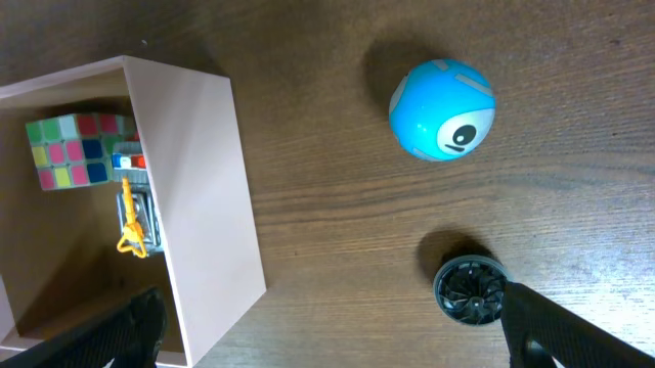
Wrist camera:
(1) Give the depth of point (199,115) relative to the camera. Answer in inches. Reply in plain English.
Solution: Point (199,115) sits about 9.3 inches away.
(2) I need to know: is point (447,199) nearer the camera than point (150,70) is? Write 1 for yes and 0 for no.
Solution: 0
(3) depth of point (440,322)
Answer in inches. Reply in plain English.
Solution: 10.1 inches, roughly.
